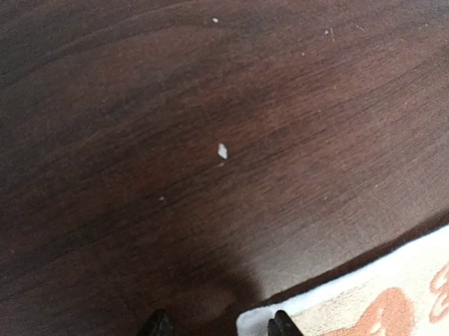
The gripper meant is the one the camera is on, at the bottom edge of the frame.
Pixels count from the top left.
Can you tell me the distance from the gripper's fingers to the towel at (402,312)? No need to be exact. 9 cm.
